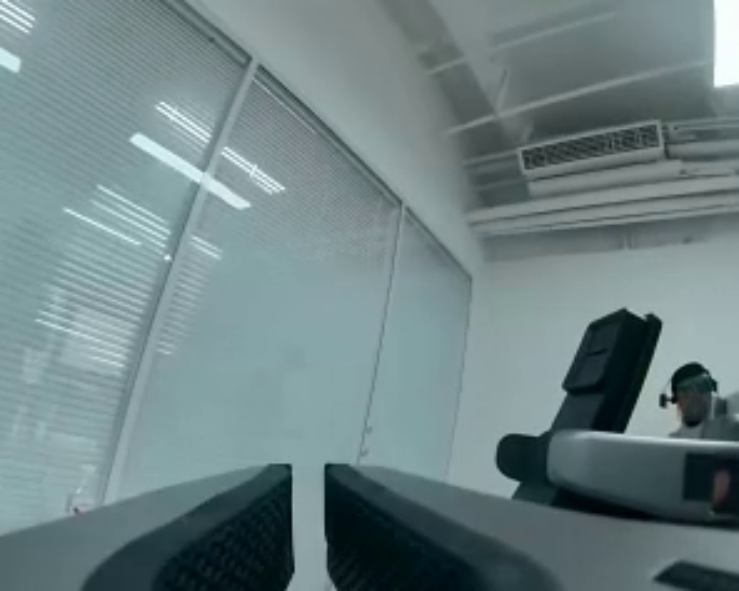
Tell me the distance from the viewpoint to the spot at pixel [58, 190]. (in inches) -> Maybe 27.6in.
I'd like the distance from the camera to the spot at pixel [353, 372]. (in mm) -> Approximately 1613mm.
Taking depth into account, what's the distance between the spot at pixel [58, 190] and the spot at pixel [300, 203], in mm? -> Estimated: 858mm.
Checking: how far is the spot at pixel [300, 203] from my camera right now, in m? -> That's 1.402m.
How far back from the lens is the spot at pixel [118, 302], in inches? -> It's roughly 32.9in from the lens.
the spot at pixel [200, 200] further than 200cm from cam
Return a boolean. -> False
